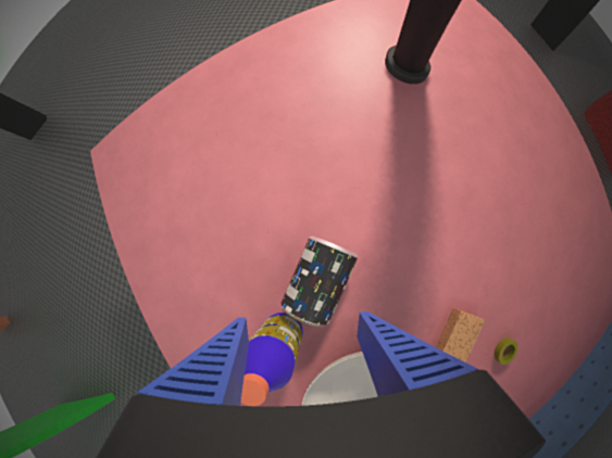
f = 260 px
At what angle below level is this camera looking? 84°
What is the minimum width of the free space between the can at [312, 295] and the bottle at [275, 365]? 1.6cm
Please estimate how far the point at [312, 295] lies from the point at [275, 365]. 10.7cm
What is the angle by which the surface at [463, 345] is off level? 0°
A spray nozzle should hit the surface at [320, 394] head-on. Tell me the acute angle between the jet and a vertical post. 40°
